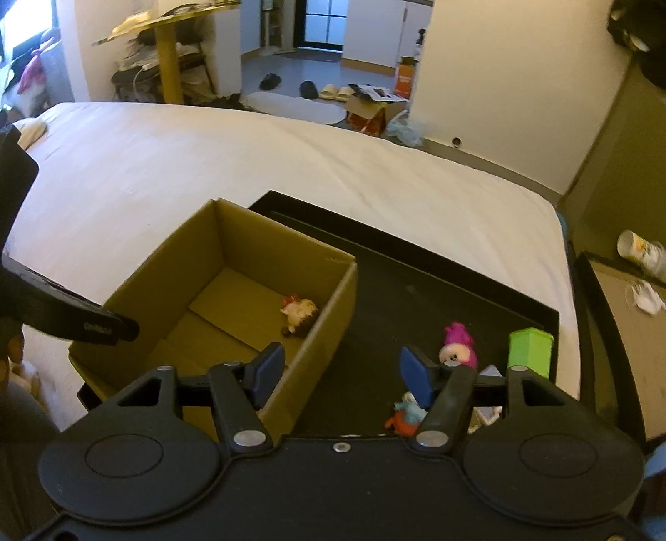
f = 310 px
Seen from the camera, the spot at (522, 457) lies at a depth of 4.5 centimetres.
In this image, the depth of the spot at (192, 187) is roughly 43.7 centimetres.
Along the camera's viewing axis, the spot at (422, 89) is 122.6 centimetres out.
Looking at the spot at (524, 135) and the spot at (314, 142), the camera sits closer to the spot at (314, 142).
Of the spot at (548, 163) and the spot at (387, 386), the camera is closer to the spot at (387, 386).
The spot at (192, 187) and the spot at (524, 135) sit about 144.0 centimetres from each other.
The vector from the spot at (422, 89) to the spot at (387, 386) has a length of 139.6 centimetres.
